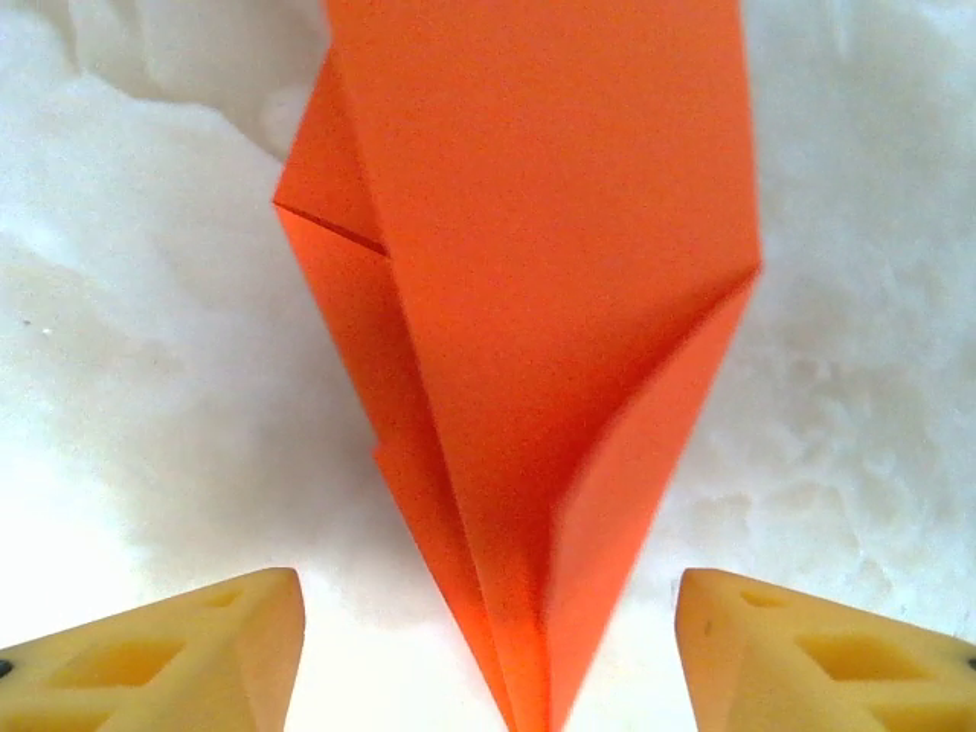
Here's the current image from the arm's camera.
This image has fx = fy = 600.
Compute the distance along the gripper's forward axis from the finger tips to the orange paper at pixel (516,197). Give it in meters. Still 0.044 meters.
